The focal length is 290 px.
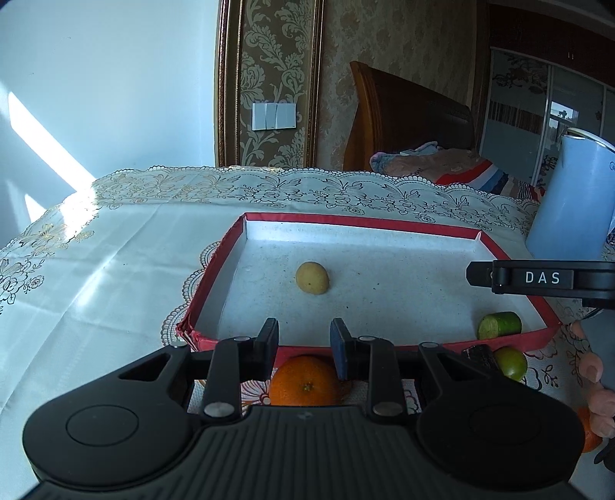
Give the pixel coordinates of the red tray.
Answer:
[210,285]

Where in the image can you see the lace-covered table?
(96, 269)

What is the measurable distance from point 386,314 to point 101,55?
873 mm

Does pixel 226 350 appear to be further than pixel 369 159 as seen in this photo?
No

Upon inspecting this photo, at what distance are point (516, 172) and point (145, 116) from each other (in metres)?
3.748

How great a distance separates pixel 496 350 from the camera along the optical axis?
0.601 feet

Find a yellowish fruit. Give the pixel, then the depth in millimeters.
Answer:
(312, 278), 256 millimeters

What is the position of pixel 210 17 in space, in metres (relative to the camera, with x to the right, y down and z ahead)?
(-0.267, -0.676, 0.572)

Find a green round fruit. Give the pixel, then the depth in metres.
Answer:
[510,362], 0.167 metres

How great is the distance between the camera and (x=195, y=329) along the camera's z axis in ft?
0.620

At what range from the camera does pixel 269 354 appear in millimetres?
109

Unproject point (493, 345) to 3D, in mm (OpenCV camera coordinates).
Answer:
(147, 69, 181)

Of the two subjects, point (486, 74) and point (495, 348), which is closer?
point (495, 348)

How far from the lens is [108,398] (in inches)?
2.12

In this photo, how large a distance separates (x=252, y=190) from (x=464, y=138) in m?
2.252

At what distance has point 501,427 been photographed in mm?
45

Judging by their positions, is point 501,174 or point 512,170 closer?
point 501,174

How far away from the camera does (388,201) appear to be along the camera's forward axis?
499 mm

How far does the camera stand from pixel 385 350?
92mm

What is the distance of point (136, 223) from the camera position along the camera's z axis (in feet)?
1.203

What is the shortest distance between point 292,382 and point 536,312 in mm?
258
